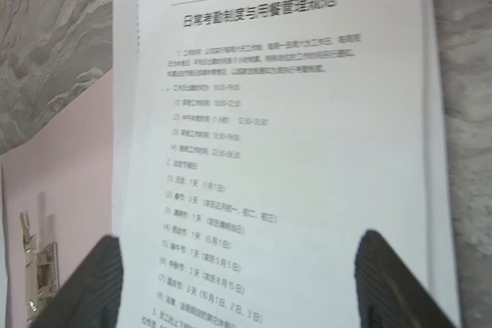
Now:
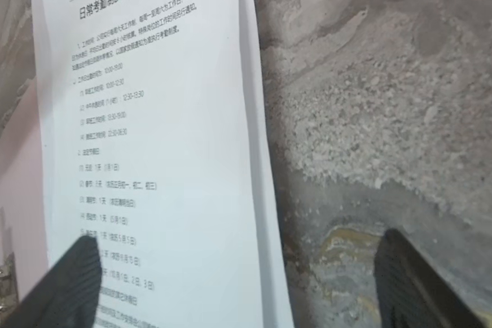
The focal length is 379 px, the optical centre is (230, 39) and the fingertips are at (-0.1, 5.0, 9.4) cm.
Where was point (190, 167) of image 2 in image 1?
[324, 210]
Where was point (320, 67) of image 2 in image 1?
out of view
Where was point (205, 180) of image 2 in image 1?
[344, 228]
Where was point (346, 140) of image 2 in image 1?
out of view
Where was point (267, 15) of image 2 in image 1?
[446, 84]
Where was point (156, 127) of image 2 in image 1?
[281, 160]
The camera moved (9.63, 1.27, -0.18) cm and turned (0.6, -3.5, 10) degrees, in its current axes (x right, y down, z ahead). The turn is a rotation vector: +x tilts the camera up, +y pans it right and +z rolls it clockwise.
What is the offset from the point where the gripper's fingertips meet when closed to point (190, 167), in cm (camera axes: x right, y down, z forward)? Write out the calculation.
In image 1: (324, 210)
Lens distortion: small
Without the rotation = (324, 210) rotated by (-0.6, 3.5, -10) degrees = (379, 197)
Disparity in x = 379 - 190 = 189 px
Pixels from centre = 379 - 230 = 149 px
Depth = (focal length * move right - pixels from centre * move ahead) / disparity = (379 * 9.63 - 149 * (-0.18)) / 189 = (3649.77 - (-26.82)) / 189 = 3676.59 / 189 = 19.5 cm
Right of the camera ~ -2.1 cm
Down from the camera ~ 6.1 cm
From the fingertips = (right, down, depth) - fingertips = (-2.1, 6.1, 19.5) - (-0.1, 5.0, 9.4) = (-2.0, 1.1, 10.1) cm
Is that point where the fingertips would close? no
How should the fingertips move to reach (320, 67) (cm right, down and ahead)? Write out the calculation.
In image 1: out of view, so can't triangulate
Estimated depth ~ 15.1 cm
Right of the camera = (x - centre x) * depth / focal length = (320 - 230) * 15.1 / 379 = 3.6 cm
Down from the camera = (y - centre y) * depth / focal length = (67 - 39) * 15.1 / 379 = 1.1 cm
From the fingertips = (right, down, depth) - fingertips = (3.6, 1.1, 15.1) - (-0.1, 5.0, 9.4) = (3.7, -3.9, 5.7) cm
Is that point where the fingertips would close? no
